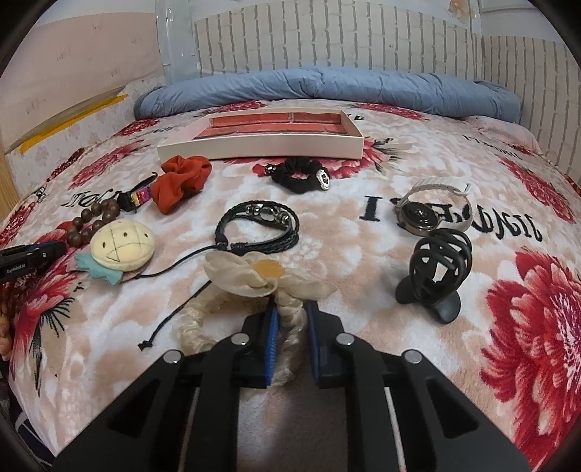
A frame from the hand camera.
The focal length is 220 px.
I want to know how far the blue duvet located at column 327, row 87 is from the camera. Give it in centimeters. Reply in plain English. In this image, the depth of the blue duvet located at column 327, row 87 is roughly 74.3 centimeters.
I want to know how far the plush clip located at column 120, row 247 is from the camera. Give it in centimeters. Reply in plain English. In this image, the depth of the plush clip located at column 120, row 247 is roughly 12.9 centimeters.
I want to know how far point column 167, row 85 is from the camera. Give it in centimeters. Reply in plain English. In this image, the depth of point column 167, row 85 is roughly 106.7 centimeters.
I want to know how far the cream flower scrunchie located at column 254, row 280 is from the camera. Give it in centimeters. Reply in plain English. In this image, the depth of the cream flower scrunchie located at column 254, row 280 is roughly 10.7 centimeters.
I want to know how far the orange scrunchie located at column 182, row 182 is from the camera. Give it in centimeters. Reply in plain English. In this image, the depth of the orange scrunchie located at column 182, row 182 is roughly 20.1 centimeters.
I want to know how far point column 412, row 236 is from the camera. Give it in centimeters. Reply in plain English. In this image, the depth of point column 412, row 236 is roughly 17.7 centimeters.
